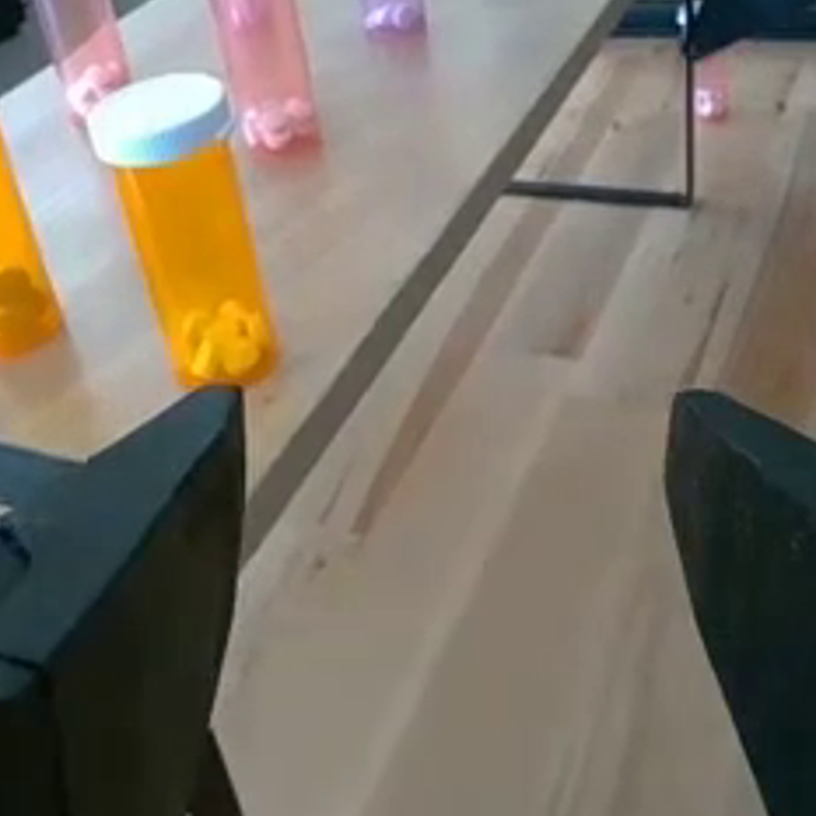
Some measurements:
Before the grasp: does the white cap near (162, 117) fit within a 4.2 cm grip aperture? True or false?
true
